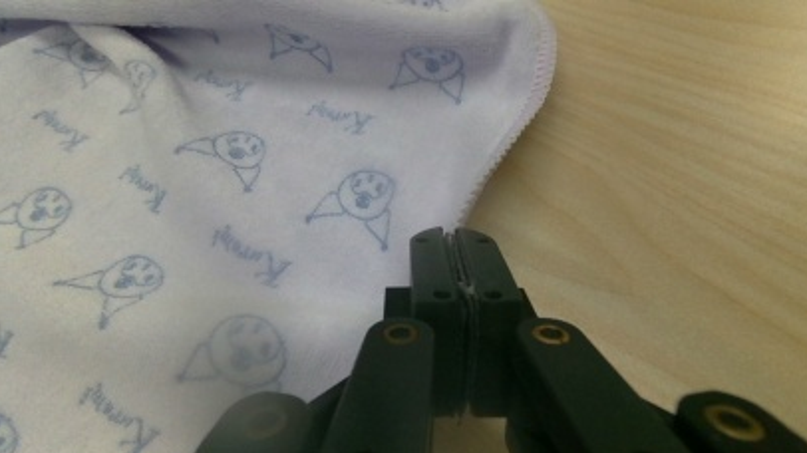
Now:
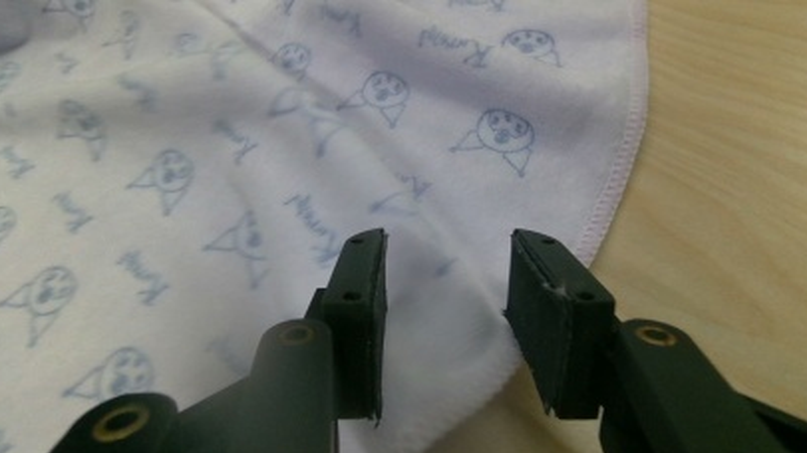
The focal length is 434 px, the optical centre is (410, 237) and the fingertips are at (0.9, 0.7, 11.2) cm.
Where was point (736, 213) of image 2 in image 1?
[604, 178]
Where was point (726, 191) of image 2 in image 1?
[596, 157]
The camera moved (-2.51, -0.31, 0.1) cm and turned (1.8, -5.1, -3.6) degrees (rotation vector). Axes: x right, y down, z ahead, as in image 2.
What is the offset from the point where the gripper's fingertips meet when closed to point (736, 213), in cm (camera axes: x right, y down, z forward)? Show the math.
In image 1: (604, 178)
Lens distortion: small
Corrected for the turn = (604, 178) rotated by (-1.8, 5.1, 3.6) degrees = (655, 203)
Shift in x = 655 - 736 = -81 px
Pixels from centre = 655 - 410 = 245 px
Depth = (focal length * move right - pixels from centre * move ahead) / shift = (434 * (-2.51) - 245 * 0.1) / (-81) = (-1089.34 - 24.5) / (-81) = -1113.84 / (-81) = 13.8 cm
Right of the camera = (x - centre x) * depth / focal length = (736 - 410) * 13.8 / 434 = 10.4 cm
Down from the camera = (y - centre y) * depth / focal length = (213 - 237) * 13.8 / 434 = -0.8 cm
From the fingertips = (right, down, depth) - fingertips = (10.4, -0.8, 13.8) - (0.9, 0.7, 11.2) = (9.5, -1.5, 2.6) cm
Between the fingers? no
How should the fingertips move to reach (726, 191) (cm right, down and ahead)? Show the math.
In image 1: (596, 157)
Lens distortion: small
Corrected for the turn = (596, 157) rotated by (-1.8, 5.1, 3.6) degrees = (647, 181)
Shift in x = 647 - 726 = -79 px
Pixels from centre = 647 - 410 = 237 px
Depth = (focal length * move right - pixels from centre * move ahead) / shift = (434 * (-2.51) - 237 * 0.1) / (-79) = (-1089.34 - 23.7) / (-79) = -1113.04 / (-79) = 14.1 cm
Right of the camera = (x - centre x) * depth / focal length = (726 - 410) * 14.1 / 434 = 10.3 cm
Down from the camera = (y - centre y) * depth / focal length = (191 - 237) * 14.1 / 434 = -1.5 cm
From the fingertips = (right, down, depth) - fingertips = (10.3, -1.5, 14.1) - (0.9, 0.7, 11.2) = (9.4, -2.2, 2.9) cm
Between the fingers? no
